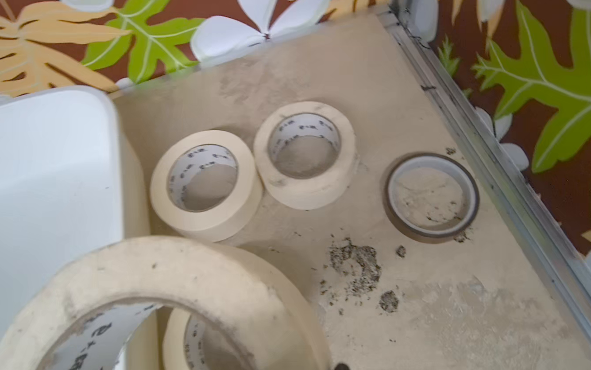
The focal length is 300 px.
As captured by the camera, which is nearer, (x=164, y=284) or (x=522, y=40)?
(x=164, y=284)

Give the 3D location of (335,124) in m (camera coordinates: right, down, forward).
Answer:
(0.044, -0.060, 0.337)

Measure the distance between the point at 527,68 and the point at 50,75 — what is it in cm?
61.9

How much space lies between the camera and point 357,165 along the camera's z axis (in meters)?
0.34

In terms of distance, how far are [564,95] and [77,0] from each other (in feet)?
1.83

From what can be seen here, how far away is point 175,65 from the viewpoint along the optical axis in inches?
19.47

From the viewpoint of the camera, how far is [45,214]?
1.203ft

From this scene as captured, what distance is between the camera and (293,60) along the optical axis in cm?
44.7

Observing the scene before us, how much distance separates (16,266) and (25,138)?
0.465 feet

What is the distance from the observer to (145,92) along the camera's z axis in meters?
0.45

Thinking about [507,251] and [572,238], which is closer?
[507,251]

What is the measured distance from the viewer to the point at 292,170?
0.36 metres

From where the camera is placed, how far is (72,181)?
1.266ft

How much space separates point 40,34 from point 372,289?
511 millimetres

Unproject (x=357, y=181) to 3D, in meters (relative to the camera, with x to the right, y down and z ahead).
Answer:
(0.070, -0.002, 0.342)

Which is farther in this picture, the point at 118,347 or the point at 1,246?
the point at 1,246

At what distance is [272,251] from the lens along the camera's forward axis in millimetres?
315

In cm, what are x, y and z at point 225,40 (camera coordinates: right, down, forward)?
(-11.0, -20.8, 48.9)

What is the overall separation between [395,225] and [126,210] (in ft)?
0.84

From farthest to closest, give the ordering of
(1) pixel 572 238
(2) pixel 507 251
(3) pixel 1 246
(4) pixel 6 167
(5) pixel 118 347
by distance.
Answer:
1. (4) pixel 6 167
2. (3) pixel 1 246
3. (1) pixel 572 238
4. (2) pixel 507 251
5. (5) pixel 118 347

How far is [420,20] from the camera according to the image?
1.662 feet

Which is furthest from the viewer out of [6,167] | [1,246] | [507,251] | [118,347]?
[6,167]

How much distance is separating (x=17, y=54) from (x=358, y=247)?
0.51m
